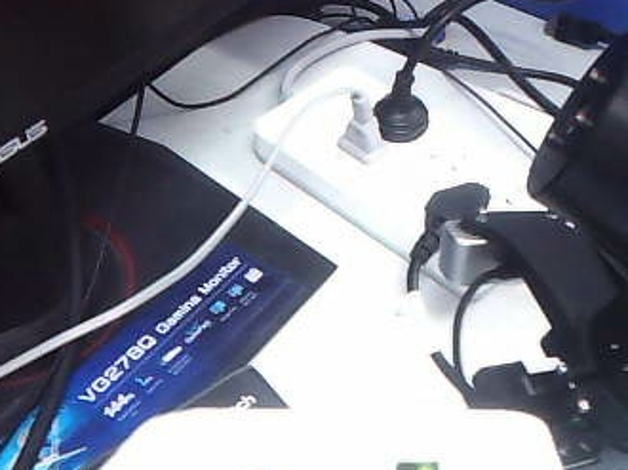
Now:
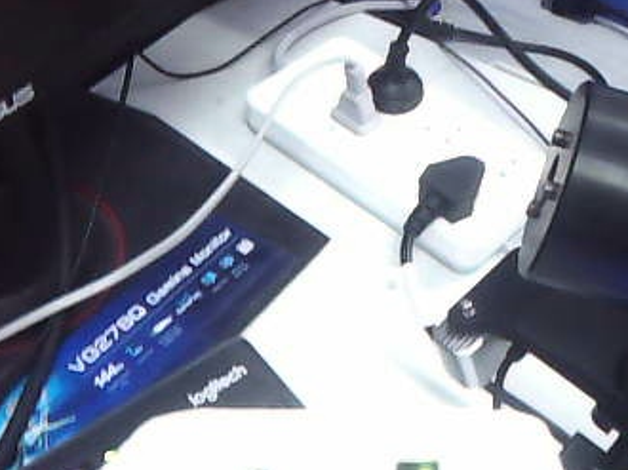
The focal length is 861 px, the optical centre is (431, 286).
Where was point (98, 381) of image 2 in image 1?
[108, 411]
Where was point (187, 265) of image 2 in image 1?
[196, 294]
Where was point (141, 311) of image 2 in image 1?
[151, 340]
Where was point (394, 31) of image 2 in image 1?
[400, 60]
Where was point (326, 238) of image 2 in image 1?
[333, 266]
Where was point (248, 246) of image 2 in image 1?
[256, 274]
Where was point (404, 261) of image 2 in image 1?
[411, 289]
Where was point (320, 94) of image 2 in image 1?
[327, 123]
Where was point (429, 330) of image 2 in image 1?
[434, 356]
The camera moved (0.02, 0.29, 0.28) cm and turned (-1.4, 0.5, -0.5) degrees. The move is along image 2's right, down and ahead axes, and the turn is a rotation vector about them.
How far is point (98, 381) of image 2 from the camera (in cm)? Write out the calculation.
Same point in image 1: (108, 411)
Lens distortion: small
Without the rotation = (108, 411) rotated by (1.4, -0.5, 0.5) degrees = (99, 387)
Parallax in y = 387 - 381 = 6 px, too small to triangulate
Depth by eye ≈ 40.8 cm
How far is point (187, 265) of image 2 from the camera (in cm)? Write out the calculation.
Same point in image 1: (196, 294)
Lens distortion: small
Without the rotation = (196, 294) rotated by (1.4, -0.5, 0.5) degrees = (188, 271)
Parallax in y = 271 - 265 = 6 px, too small to triangulate
Depth by eye ≈ 45.8 cm
